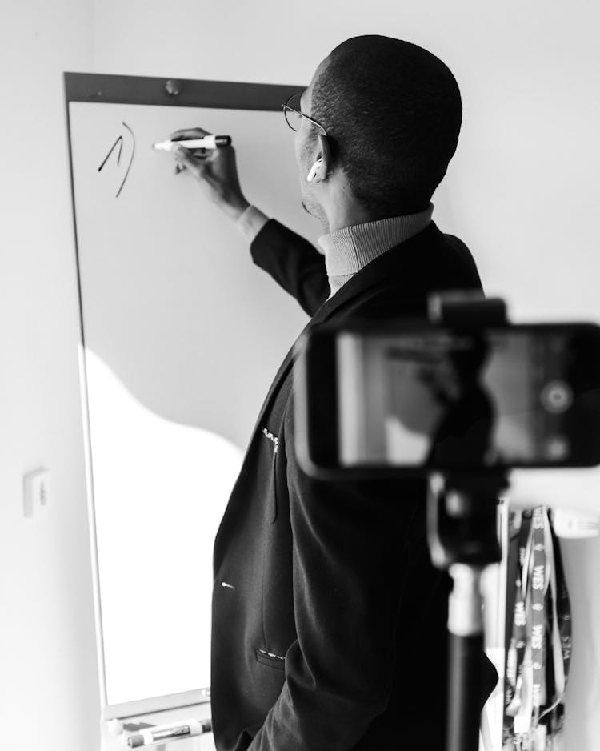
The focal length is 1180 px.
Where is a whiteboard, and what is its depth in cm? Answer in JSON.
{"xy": [169, 370], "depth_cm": 174.5}
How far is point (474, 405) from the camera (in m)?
0.895
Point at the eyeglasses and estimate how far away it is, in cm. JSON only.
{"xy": [297, 114], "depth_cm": 162.2}
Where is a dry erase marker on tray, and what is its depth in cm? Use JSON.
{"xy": [169, 732], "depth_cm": 170.5}
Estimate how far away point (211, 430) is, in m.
1.776
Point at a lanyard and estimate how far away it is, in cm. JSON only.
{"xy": [538, 636], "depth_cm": 202.1}
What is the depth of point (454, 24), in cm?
198.9
